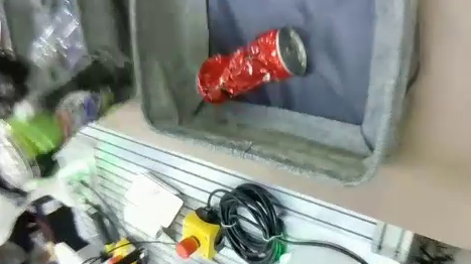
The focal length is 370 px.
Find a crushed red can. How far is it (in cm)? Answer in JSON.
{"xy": [274, 57], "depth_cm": 33.5}
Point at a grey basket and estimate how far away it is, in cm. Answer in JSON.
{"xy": [308, 144], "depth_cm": 37.3}
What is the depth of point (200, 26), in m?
0.414
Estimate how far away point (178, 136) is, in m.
0.397
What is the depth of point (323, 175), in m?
0.312
